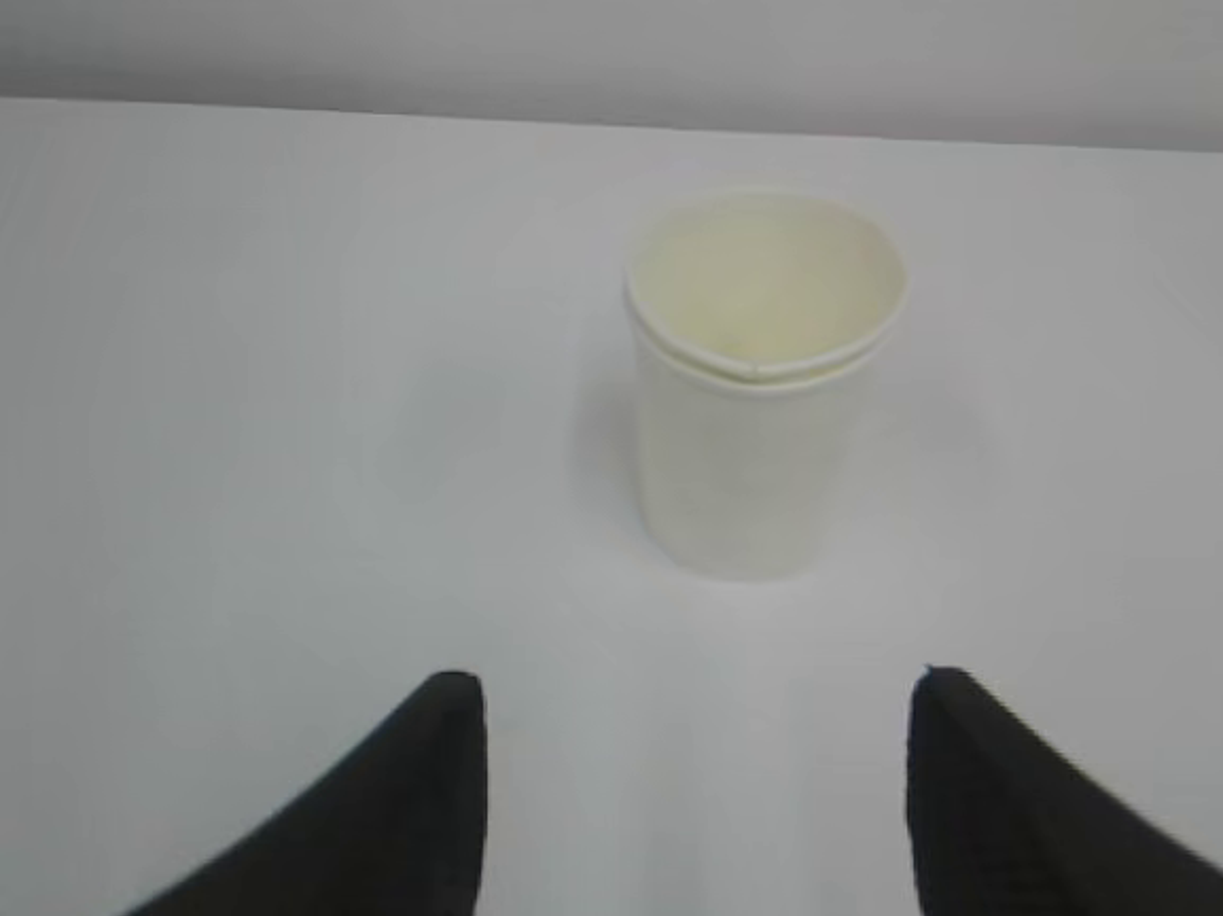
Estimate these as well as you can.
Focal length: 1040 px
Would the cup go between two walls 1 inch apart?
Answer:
no
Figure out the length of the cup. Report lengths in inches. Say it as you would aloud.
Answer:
four inches
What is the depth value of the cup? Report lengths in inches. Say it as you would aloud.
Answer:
eleven inches
